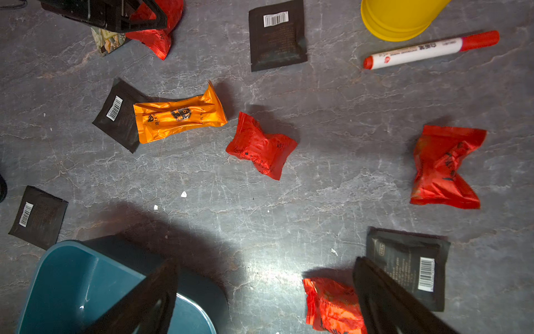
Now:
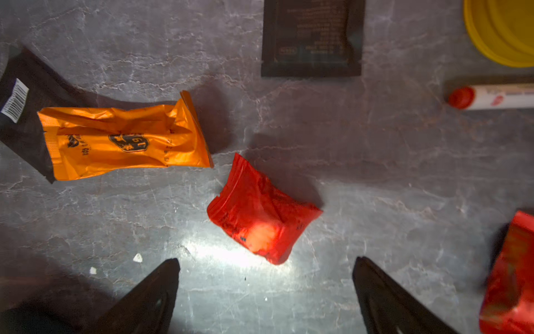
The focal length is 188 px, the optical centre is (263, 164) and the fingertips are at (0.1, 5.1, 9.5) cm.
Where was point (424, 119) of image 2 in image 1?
[352, 80]
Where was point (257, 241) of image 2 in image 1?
[255, 153]
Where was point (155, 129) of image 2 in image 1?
[194, 105]
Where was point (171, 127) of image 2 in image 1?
[202, 104]
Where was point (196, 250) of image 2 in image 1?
[220, 183]
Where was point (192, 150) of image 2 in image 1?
[215, 111]
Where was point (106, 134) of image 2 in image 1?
[169, 110]
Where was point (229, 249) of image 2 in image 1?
[241, 179]
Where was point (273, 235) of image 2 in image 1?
[263, 148]
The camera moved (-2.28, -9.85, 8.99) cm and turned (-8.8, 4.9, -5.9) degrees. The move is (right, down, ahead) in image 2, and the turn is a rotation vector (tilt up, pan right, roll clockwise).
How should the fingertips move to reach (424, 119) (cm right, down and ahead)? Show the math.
Match in image 1: (352, 80)
Lens distortion: small
With the camera's turn undone = (352, 80) rotated by (8.8, -4.9, 5.9) degrees = (349, 56)
Disparity in x = 349 − 424 = -75 px
Pixels from centre = 349 − 263 = 86 px
Depth = (focal length × move right − pixels from centre × move ahead) / disparity = (188 × (-2.28) − 86 × 8.99) / (-75) = (-428.64 − 773.14) / (-75) = -1201.78 / (-75) = 16.0 cm
Right of the camera ≈ 13.8 cm
Down from the camera ≈ -3.5 cm
Offset = (right, down, depth) − fingertips = (13.8, -3.5, 16.0) − (0.1, 5.1, 9.5) = (13.7, -8.6, 6.5) cm
If I closed now, would that point be between the fingertips? no
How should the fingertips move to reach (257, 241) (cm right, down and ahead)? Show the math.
Match in image 1: (255, 153)
Lens distortion: small
With the camera's turn undone = (255, 153) rotated by (8.8, -4.9, 5.9) degrees = (241, 122)
Disparity in y = 122 − 241 = -119 px
Pixels from centre = 122 − 164 = -42 px
Depth = (focal length × move down − pixels from centre × move ahead) / disparity = (188 × (-9.85) − (-42) × 8.99) / (-119) = (-1851.8 − (-377.58)) / (-119) = -1474.22 / (-119) = 12.4 cm
Right of the camera ≈ -0.4 cm
Down from the camera ≈ 4.8 cm
Offset = (right, down, depth) − fingertips = (-0.4, 4.8, 12.4) − (0.1, 5.1, 9.5) = (-0.5, -0.3, 2.9) cm
If I closed now, would that point be between the fingertips? no
